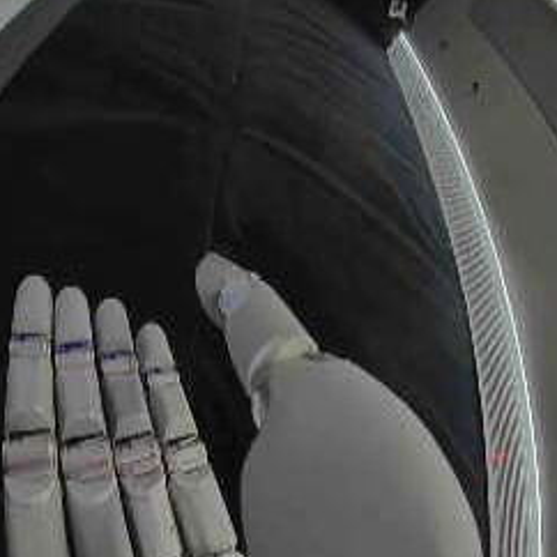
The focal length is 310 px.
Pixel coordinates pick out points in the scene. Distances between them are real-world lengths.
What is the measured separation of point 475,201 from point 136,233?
1.77 metres

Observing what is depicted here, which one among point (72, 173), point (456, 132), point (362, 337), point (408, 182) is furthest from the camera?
point (456, 132)

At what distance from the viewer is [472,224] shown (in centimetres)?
152.4

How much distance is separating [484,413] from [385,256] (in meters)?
0.63

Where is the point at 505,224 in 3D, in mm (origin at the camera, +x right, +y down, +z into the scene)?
(1214, -302, 1475)

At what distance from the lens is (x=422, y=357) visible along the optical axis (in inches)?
37.89

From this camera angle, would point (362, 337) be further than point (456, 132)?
No

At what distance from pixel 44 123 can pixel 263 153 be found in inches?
24.67

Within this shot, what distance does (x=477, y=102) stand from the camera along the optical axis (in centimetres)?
180.8

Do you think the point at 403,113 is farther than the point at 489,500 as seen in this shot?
Yes

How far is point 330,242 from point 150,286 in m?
0.54

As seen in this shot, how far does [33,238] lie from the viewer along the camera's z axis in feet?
1.72

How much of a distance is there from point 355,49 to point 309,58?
2.211ft

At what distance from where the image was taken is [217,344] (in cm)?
62.6

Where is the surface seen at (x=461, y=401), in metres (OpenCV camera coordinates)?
(0.678, 0.318, 0.994)

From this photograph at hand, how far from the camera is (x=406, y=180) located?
1406 mm

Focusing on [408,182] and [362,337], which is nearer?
[362,337]

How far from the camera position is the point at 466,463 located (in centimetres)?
89.4

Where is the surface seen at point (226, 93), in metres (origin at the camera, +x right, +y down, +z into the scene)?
(-0.163, -0.518, 1.027)

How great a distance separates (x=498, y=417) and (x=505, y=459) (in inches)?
5.45

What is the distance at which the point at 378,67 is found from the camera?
2012 millimetres

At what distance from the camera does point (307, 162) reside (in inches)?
41.83

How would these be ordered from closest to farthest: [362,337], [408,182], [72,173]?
[72,173]
[362,337]
[408,182]
